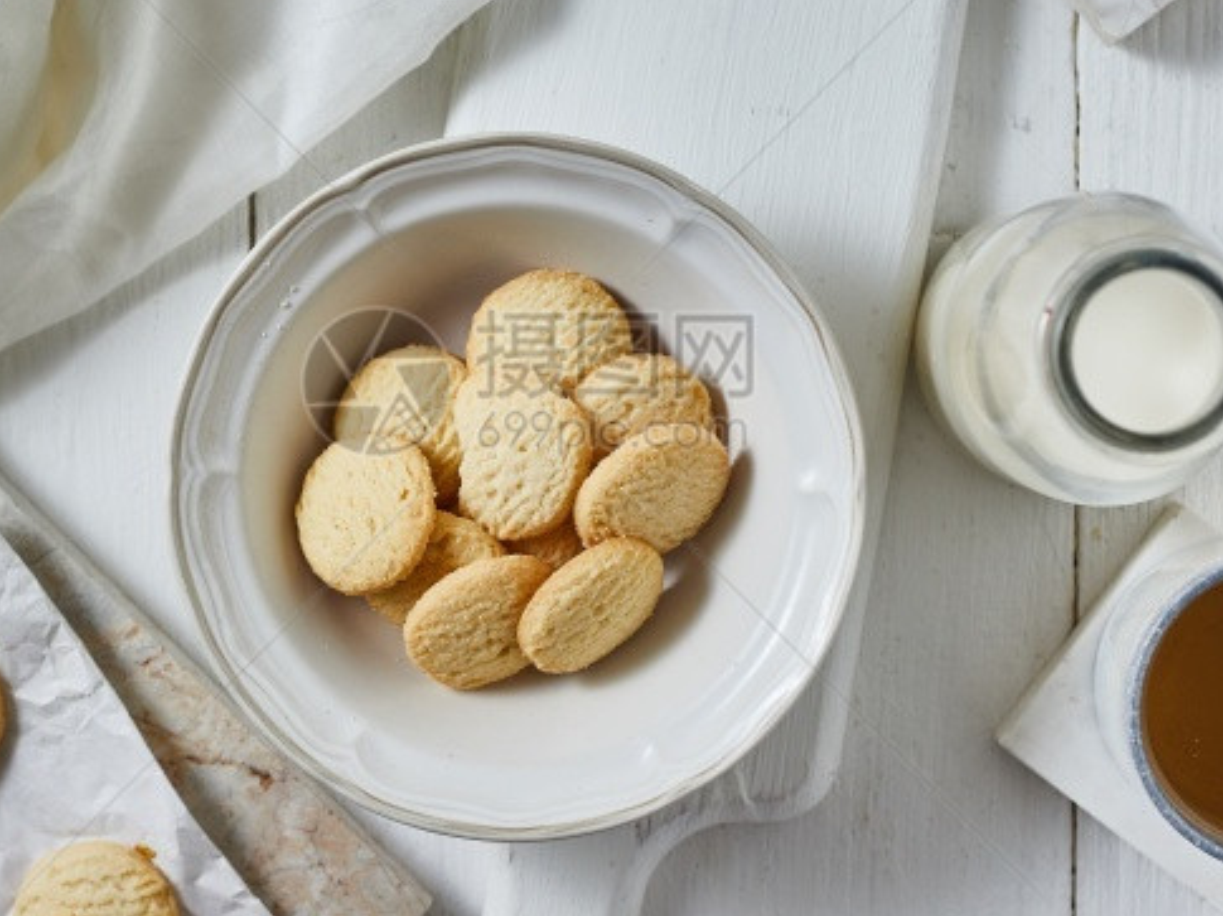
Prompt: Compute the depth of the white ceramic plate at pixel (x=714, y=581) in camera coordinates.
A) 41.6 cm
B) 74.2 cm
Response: B)

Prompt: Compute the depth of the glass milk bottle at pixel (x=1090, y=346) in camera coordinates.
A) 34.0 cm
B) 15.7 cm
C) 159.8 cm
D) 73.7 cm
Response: D)

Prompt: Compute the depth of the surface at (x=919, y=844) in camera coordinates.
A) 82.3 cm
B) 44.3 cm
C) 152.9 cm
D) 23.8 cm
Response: A)

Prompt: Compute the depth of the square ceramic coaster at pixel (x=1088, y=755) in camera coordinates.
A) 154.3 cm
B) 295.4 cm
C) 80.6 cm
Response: C)

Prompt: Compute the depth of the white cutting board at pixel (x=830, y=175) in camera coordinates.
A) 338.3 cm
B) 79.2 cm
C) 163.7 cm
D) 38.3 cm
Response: B)

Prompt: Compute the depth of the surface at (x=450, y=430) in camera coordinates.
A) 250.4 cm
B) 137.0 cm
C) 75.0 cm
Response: C)

